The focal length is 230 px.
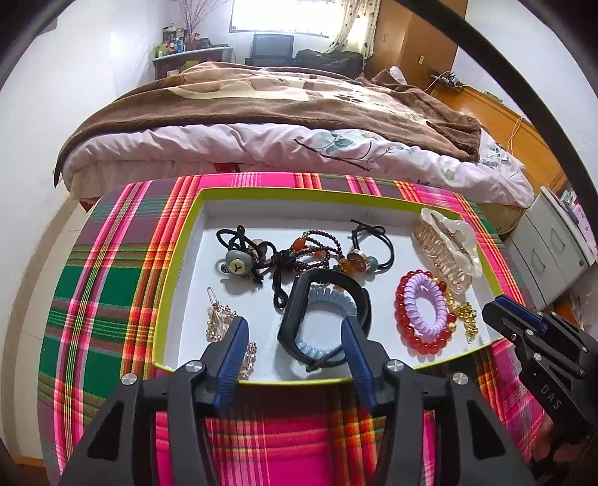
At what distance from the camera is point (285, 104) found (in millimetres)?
583

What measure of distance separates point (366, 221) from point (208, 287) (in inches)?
6.15

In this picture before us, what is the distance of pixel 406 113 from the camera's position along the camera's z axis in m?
0.894

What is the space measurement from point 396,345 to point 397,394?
9.7 cm

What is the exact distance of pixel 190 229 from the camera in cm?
16.3

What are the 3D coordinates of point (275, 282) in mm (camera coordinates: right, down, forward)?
(-15, 15, 165)

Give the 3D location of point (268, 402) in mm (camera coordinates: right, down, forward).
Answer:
(-17, 86, 121)

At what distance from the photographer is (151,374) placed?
0.117 m

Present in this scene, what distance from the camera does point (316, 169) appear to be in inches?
19.35

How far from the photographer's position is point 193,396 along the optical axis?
6.2 centimetres

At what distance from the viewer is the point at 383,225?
0.220 m

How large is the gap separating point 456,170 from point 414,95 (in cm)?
106.0

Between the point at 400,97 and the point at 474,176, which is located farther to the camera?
the point at 400,97

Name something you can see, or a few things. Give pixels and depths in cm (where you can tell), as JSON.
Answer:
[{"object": "black band", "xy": [329, 280]}, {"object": "dark bead bracelet", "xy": [318, 254]}, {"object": "pale blue coil tie", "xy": [329, 299]}, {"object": "gold hairpin", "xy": [219, 318], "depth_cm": 14.1}]

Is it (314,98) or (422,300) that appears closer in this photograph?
(422,300)

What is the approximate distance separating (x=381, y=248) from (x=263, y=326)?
129 mm

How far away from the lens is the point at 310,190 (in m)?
0.195
